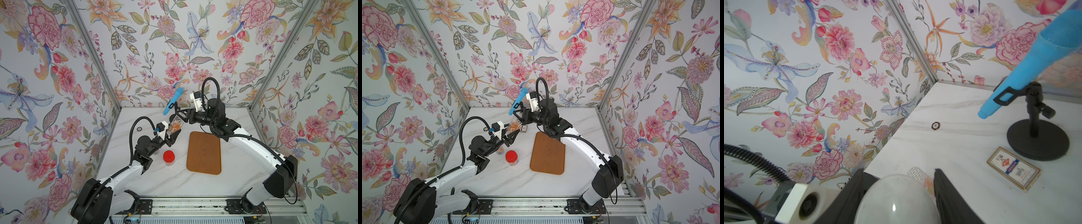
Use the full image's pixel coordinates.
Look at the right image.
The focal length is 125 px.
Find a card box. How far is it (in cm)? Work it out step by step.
Pixel: (1013, 169)
Endpoints: (1006, 178), (1020, 159)
Size in pixels = sqrt((1020 - 1006)^2 + (178 - 159)^2) = 24 px
Actual size: about 5.8 cm
Depth = focal length * actual size / size in pixels = 125 * 5.8 / 24 = 30.2 cm
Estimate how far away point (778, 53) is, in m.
0.459
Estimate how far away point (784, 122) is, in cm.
51.6
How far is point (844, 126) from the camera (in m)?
0.640
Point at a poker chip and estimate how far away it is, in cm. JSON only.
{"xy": [935, 126], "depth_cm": 57.5}
